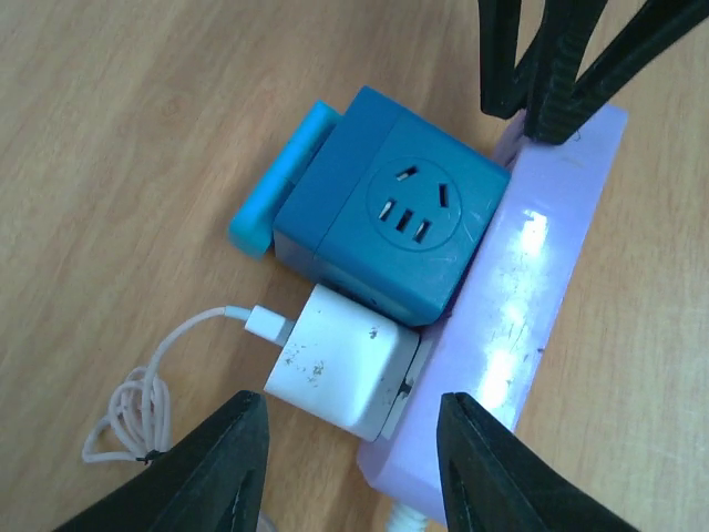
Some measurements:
- If you cropped inward from the right edge of this photo, which would be cut off first, the purple power strip at (532,277) or the blue cube socket at (388,216)?
- the purple power strip
- Suppose a coordinate system puts the white charger plug at (338,360) at a higher x than the purple power strip at (532,277). Toward which image side, left or right, does x increase?
- left
- If y coordinates were measured upward from the bottom edge of the photo, which of the white charger plug at (338,360) or the purple power strip at (532,277) would have the smaller y?
- the white charger plug
